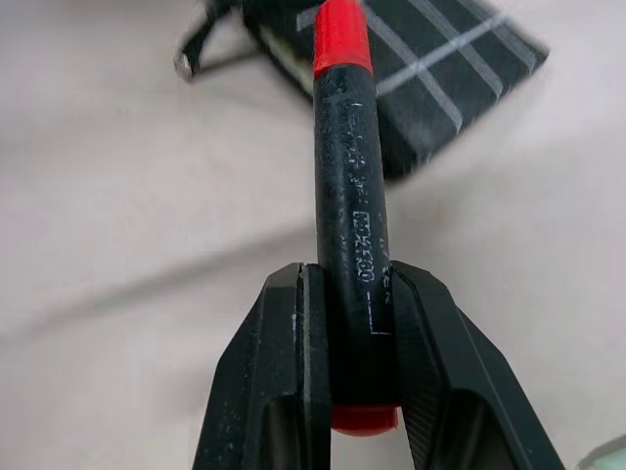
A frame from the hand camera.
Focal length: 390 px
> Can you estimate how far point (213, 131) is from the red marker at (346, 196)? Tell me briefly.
About 8.6 cm, straight-line.
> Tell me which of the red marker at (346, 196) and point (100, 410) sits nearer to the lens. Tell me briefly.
It's the red marker at (346, 196).
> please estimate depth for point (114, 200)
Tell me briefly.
Somewhere near 13.9 cm.
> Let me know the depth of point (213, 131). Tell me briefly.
Around 15.6 cm.
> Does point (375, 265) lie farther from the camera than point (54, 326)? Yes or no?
No
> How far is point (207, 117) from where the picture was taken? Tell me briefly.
Point (207, 117) sits about 15.8 cm away.
